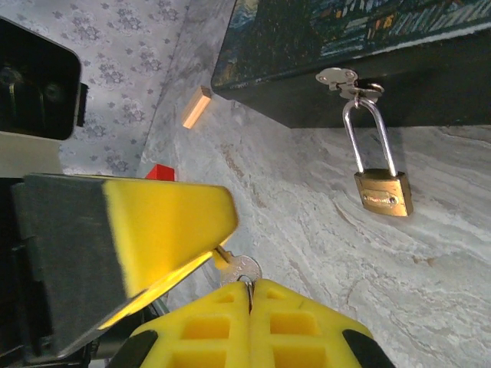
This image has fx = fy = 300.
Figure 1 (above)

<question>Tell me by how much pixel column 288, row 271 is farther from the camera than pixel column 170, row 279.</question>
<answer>152 mm.</answer>
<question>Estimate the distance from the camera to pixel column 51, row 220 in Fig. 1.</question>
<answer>91 mm.</answer>
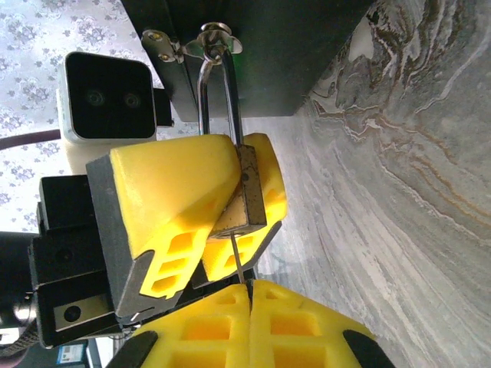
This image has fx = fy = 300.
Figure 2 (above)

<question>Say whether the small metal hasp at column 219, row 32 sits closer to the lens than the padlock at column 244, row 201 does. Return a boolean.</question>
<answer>False</answer>
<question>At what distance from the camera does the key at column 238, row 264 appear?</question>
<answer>105 mm.</answer>
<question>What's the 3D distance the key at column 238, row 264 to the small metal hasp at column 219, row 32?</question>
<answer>85 mm.</answer>
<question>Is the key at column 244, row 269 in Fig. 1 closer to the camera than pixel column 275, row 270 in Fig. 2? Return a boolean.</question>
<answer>True</answer>
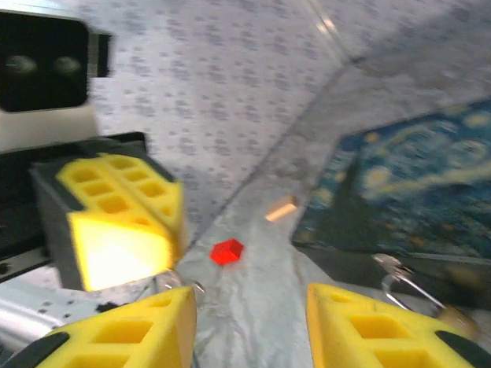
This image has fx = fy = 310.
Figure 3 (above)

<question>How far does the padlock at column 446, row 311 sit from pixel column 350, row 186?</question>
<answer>145 mm.</answer>
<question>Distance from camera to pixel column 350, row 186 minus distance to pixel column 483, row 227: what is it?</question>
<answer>130 mm.</answer>
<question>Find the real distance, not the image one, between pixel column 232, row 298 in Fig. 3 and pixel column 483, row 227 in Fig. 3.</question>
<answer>377 mm.</answer>
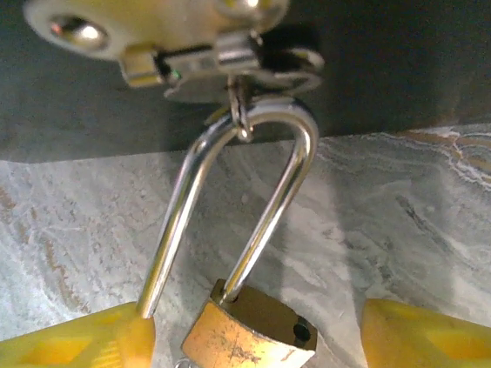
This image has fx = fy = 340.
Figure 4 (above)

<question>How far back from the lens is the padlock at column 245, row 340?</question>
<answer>83 mm.</answer>
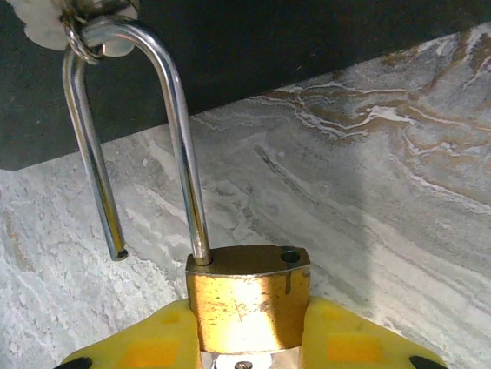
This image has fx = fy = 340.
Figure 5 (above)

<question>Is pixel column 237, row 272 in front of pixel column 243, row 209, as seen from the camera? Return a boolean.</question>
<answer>True</answer>
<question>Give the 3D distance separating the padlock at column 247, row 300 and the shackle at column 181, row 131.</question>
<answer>40 mm.</answer>
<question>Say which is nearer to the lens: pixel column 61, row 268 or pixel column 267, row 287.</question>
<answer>Pixel column 267, row 287.</answer>
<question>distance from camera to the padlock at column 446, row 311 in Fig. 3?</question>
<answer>256 mm.</answer>
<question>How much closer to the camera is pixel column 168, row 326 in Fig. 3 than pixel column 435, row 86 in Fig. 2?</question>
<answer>21 mm.</answer>
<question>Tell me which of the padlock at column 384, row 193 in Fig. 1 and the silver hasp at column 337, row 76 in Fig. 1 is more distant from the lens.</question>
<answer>The padlock.</answer>
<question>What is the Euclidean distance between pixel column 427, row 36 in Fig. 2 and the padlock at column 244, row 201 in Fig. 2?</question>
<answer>75 mm.</answer>
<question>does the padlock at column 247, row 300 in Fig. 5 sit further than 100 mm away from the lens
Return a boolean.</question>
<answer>False</answer>
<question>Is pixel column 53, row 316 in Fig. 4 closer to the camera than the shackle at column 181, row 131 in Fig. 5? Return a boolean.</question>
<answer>False</answer>
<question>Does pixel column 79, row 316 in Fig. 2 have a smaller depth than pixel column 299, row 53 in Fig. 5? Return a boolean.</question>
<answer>False</answer>
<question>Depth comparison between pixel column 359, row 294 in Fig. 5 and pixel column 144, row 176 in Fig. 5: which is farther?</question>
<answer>Pixel column 144, row 176 in Fig. 5.</answer>
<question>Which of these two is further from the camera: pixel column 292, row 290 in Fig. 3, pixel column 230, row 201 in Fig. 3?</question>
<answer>Pixel column 230, row 201 in Fig. 3.</answer>
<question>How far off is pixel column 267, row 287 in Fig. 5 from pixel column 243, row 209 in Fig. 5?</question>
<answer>36 mm.</answer>
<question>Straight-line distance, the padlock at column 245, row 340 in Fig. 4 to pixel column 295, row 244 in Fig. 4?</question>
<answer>32 mm.</answer>
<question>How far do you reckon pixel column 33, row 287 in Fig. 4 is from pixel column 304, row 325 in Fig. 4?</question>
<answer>109 mm.</answer>
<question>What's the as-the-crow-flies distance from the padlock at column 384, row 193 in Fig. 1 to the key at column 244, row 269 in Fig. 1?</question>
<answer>111 mm.</answer>
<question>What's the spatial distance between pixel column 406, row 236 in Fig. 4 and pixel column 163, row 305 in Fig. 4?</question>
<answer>80 mm.</answer>
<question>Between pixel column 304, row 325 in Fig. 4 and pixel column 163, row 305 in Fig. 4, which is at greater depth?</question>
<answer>Pixel column 163, row 305 in Fig. 4.</answer>
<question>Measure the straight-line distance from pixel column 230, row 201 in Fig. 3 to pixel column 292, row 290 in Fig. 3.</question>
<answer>390 mm.</answer>
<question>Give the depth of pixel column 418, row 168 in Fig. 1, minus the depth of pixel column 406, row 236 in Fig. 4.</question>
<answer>89 mm.</answer>
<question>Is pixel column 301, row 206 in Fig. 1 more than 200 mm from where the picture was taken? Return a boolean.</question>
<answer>True</answer>
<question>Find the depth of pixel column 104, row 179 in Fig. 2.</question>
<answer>92 mm.</answer>
